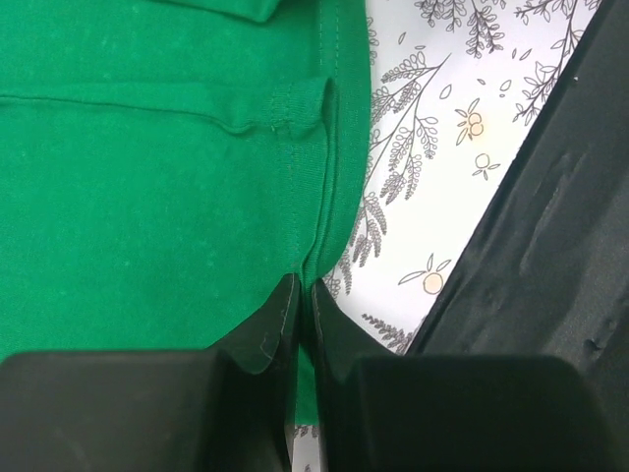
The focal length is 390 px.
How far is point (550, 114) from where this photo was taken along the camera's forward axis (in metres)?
0.15

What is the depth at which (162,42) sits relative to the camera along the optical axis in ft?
0.49

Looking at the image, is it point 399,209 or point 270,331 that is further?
point 399,209

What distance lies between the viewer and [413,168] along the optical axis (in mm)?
152

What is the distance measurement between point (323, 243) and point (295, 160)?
3.4 cm

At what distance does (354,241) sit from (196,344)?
0.250ft

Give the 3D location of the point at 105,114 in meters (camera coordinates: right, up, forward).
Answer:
(-0.079, 0.049, 0.150)

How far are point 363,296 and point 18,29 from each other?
172mm

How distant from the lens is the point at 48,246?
0.15m

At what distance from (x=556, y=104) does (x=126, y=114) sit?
0.17 meters

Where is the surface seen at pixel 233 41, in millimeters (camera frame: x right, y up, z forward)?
(-28, 77, 148)

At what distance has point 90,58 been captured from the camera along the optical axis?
5.90 inches

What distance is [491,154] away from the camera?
0.496ft

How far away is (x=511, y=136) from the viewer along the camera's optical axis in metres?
0.15

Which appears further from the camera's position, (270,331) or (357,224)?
(357,224)

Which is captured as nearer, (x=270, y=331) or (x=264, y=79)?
(x=270, y=331)

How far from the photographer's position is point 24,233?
15.4 centimetres

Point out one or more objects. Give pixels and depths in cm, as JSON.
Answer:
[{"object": "green t-shirt", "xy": [148, 197], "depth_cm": 15.1}, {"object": "floral table cover", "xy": [442, 147], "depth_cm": 15.1}]
